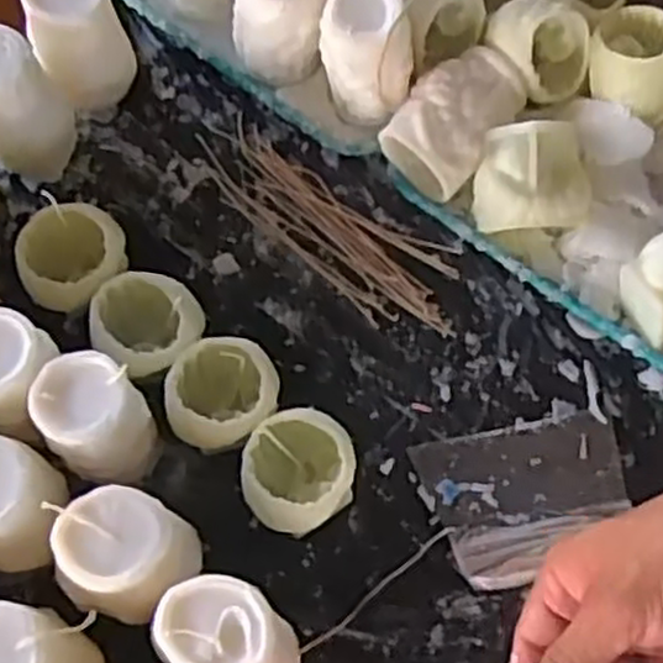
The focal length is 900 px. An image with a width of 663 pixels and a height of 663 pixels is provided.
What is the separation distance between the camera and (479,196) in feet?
2.16

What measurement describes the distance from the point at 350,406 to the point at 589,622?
0.30 metres

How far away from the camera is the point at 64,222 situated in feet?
2.07

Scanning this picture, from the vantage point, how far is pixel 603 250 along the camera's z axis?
26.01 inches

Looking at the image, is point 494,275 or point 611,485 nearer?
point 611,485

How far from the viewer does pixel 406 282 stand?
26.76 inches

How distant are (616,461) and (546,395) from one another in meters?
0.07

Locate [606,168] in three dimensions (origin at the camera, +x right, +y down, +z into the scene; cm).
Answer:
(20.7, -12.3, 68.9)

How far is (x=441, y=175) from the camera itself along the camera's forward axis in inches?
26.38

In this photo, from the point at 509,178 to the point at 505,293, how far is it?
0.08 meters

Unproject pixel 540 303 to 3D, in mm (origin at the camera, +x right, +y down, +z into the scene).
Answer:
(153, -21, 666)

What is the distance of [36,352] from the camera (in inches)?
21.91

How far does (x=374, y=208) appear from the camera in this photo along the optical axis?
0.70m

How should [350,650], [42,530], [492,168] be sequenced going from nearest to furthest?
[42,530], [350,650], [492,168]

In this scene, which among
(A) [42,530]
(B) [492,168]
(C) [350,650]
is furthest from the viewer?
(B) [492,168]

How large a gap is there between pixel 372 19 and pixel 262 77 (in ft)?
0.39

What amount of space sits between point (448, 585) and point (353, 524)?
75 millimetres

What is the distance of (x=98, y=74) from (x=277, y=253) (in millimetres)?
188

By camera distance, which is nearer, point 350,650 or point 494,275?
point 350,650

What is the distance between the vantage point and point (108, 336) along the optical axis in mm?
594

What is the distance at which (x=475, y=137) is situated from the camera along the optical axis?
670mm

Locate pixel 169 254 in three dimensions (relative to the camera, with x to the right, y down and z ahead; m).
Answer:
(-0.125, -0.059, 0.699)

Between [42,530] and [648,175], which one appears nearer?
[42,530]
